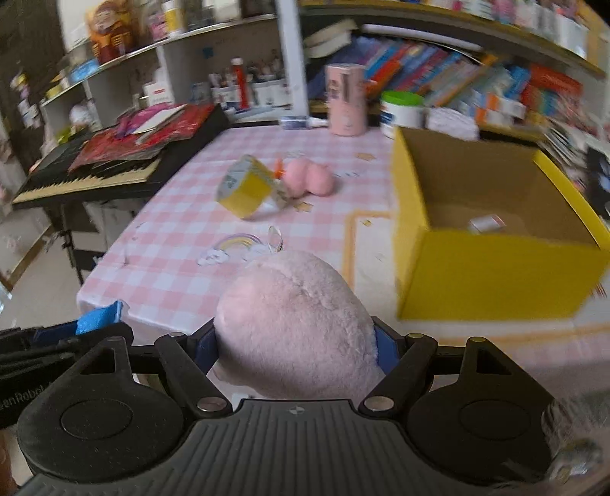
point [261, 74] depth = 77.2 cm
est. distance point [208, 414] to point [130, 144] = 72.6 cm
point [169, 213] / point [276, 34] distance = 73.1 cm
larger camera distance point [276, 34] or point [169, 213] = point [276, 34]
point [130, 144] depth estimate = 58.8 cm
nearest pick (point [208, 414], point [442, 274]) = point [208, 414]
estimated depth of point [437, 52] = 52.2 cm
